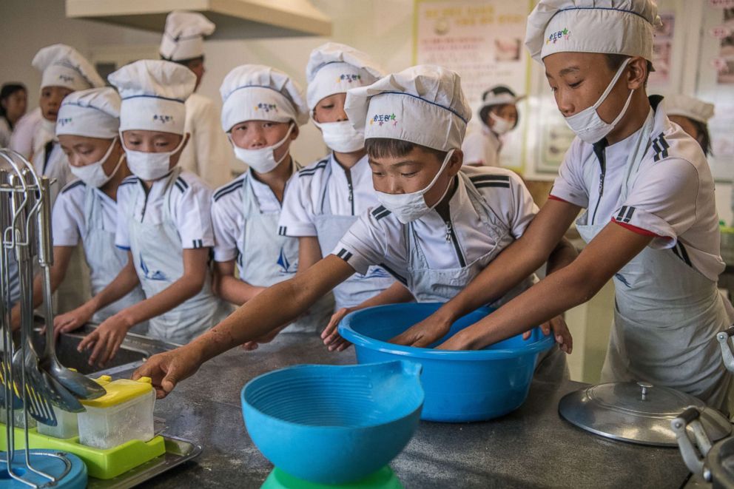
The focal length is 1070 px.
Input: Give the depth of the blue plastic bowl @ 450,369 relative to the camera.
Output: 180.2 centimetres
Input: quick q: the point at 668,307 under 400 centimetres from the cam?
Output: yes
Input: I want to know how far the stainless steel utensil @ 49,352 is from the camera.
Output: 157.7 centimetres
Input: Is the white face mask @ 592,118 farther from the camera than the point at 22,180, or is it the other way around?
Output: the white face mask @ 592,118
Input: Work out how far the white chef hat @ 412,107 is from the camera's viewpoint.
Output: 203.2 centimetres
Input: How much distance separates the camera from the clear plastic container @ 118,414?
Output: 163.6 centimetres
